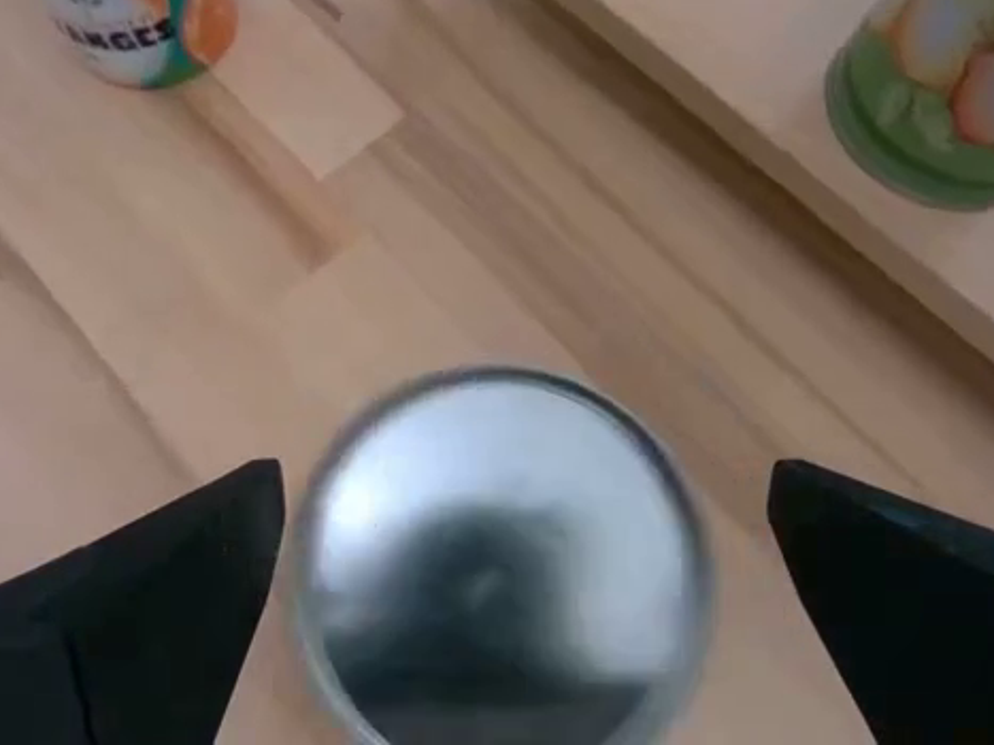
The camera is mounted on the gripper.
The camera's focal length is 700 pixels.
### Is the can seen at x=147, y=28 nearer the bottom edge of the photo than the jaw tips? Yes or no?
No.

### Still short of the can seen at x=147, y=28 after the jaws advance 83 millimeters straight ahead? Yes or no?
Yes.

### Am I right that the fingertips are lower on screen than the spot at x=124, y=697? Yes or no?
No.

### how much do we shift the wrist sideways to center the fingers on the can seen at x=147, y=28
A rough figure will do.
0.12 meters to the left.

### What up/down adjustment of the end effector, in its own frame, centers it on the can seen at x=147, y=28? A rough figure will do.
0.08 meters up.

